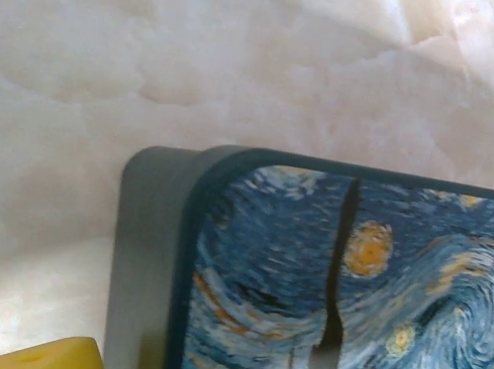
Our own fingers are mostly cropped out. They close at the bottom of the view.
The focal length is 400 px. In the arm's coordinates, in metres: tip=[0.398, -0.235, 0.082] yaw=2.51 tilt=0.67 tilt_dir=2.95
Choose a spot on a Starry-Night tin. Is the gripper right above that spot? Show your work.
Starry-Night tin: at (308, 305)
Spot straight below the gripper: (299, 360)
Error right in the picture ≈ -0.006 m (measured in the arm's xy plane; from this camera angle, the point appears right of the landing spot)
Error up in the picture ≈ 0.019 m
Picture right, in the arm's axes = (cos(yaw), sin(yaw)) = (cos(2.51), sin(2.51)) = (-0.807, 0.590)
Picture up, in the arm's axes = (-sin(yaw), cos(yaw)) = (-0.590, -0.807)
Move = error right × picture right + error up × picture up = -0.006 × (-0.807, 0.590) + 0.019 × (-0.590, -0.807) = (-0.006, -0.019) m
New position = tip + move = (0.398, -0.235) + (-0.006, -0.019) = (0.392, -0.254) m
Distance to move = √((-0.006)² + (-0.019)²) = 0.01992 m
Lined up (within 0.02 m)? 0.01992 < 0.02, so yes
